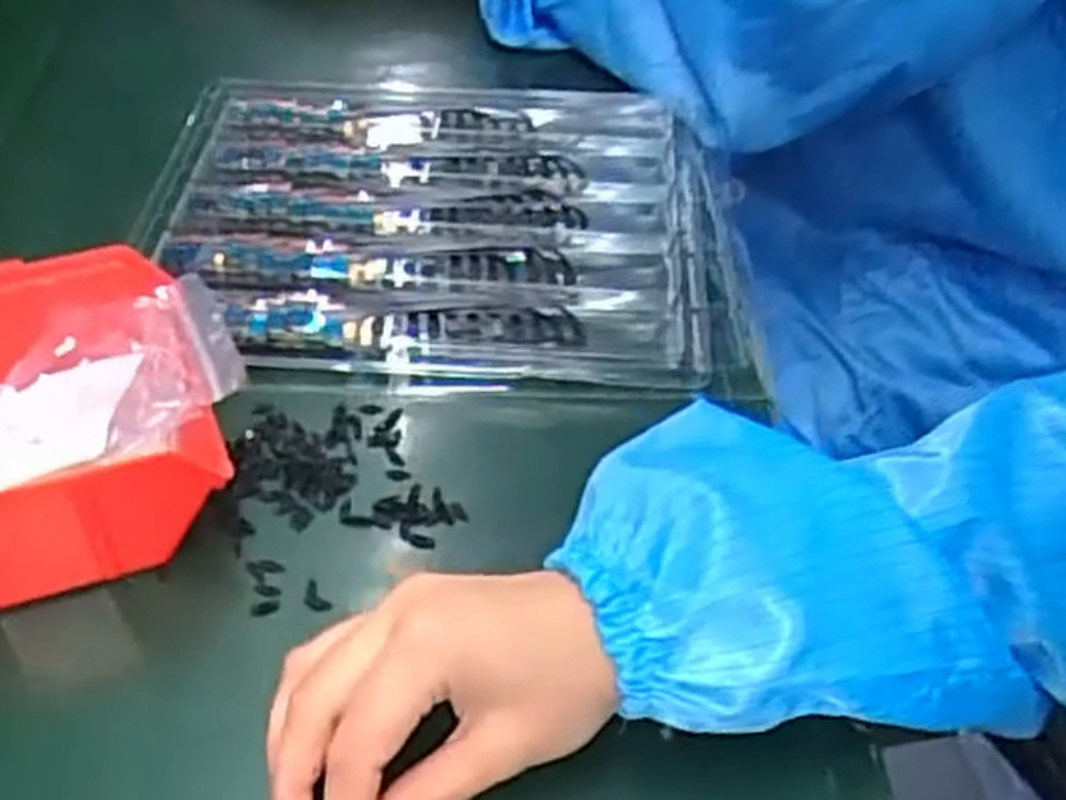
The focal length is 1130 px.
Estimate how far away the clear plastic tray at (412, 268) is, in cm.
56.3
